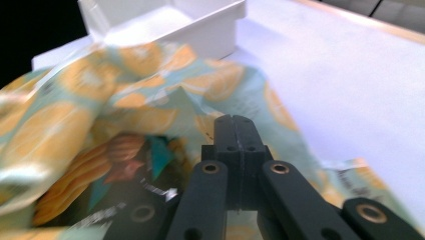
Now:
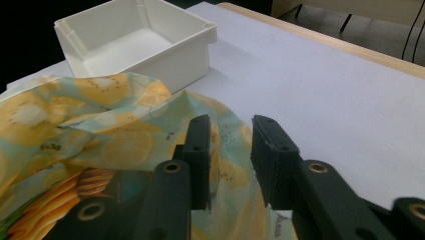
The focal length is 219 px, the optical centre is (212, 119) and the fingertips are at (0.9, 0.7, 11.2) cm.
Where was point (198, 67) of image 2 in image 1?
[225, 43]
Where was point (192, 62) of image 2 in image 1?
[219, 37]
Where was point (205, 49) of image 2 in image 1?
[233, 25]
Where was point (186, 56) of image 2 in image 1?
[214, 30]
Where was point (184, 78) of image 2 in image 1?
[210, 54]
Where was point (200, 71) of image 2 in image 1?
[227, 48]
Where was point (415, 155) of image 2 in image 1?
out of view
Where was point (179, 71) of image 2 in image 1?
[205, 46]
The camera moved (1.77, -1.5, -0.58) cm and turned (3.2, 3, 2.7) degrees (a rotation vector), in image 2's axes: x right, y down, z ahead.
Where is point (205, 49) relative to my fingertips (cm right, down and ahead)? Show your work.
Match in image 1: (233, 25)
Lens distortion: small
Without the rotation = (233, 25) rotated by (-3.2, -3, -2.7) degrees = (217, 39)
Shift in x = 217 - 205 = 12 px
Pixels from centre = 217 - 212 = 5 px
Depth = (focal length * move right - pixels from centre * move ahead) / shift = (219 * 1.77 - 5 * (-0.58)) / 12 = (387.63 - (-2.9)) / 12 = 390.53 / 12 = 32.5 cm
Right of the camera: about -0.9 cm
Down from the camera: about -10.6 cm
Offset = (right, down, depth) - fingertips = (-0.9, -10.6, 32.5) - (0.9, 0.7, 11.2) = (-1.8, -11.3, 21.3) cm
Between the fingers? no
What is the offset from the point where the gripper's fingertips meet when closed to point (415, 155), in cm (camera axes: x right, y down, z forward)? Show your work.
Match in image 1: out of view, so can't triangulate
Estimated depth: about 22.0 cm
Right of the camera: about 20.6 cm
Down from the camera: about 3.6 cm
Offset = (right, down, depth) - fingertips = (20.6, 3.6, 22.0) - (0.9, 0.7, 11.2) = (19.7, 2.9, 10.8) cm
Between the fingers? no
